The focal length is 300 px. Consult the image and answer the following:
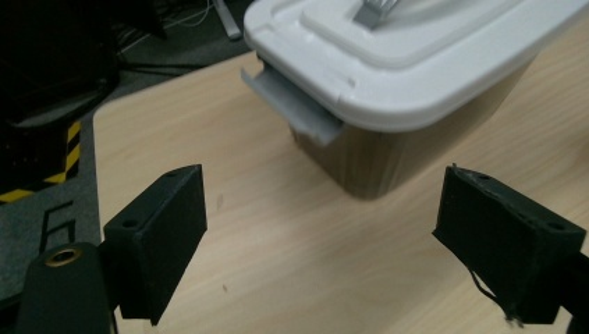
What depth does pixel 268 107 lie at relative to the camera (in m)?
0.362

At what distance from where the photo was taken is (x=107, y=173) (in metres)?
0.323

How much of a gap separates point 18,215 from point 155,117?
43.78 inches

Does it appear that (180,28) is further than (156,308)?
Yes

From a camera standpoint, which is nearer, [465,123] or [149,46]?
[465,123]

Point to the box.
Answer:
[411,84]

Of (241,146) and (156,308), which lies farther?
(241,146)

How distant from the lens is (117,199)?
0.986 feet

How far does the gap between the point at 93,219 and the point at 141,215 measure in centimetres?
119.5

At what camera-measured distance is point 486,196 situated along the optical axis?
72 mm

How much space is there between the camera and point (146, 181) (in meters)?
0.311

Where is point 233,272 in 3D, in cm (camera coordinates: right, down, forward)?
(-5.0, 8.6, 24.7)

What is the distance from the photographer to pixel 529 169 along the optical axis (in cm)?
28.1

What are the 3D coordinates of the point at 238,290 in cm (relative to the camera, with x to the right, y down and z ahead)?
(-4.4, 9.7, 23.8)

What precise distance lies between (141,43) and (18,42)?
2.033ft

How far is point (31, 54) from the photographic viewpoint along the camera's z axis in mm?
1212

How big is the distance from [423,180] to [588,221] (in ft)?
0.422

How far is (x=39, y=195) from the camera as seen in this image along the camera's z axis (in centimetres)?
111.9
